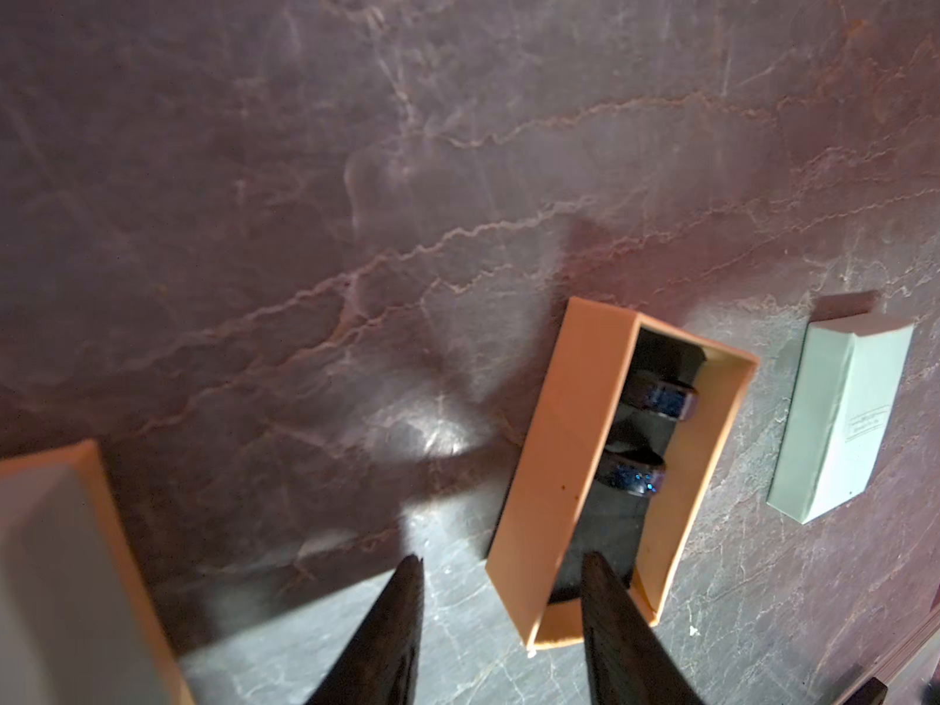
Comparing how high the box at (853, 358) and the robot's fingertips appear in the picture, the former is higher.
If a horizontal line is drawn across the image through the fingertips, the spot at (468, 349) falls above it.
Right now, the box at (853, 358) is 6.0 in from the gripper tips.
